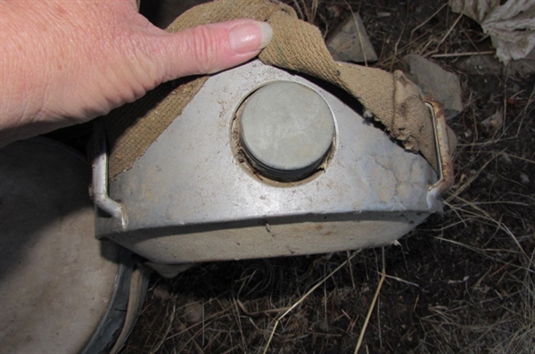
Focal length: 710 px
* **gripper opening for the round metal lid located at (x=286, y=130):** 48 millimetres
* **the metal clip located at (x=440, y=154) measured length:** 58 millimetres
* **object length the twig located at (x=462, y=54):** 55 millimetres
* **the metal clip located at (x=440, y=154) camera depth:** 386 millimetres
* **the metal canteen located at (x=259, y=189) depth value:** 348 millimetres
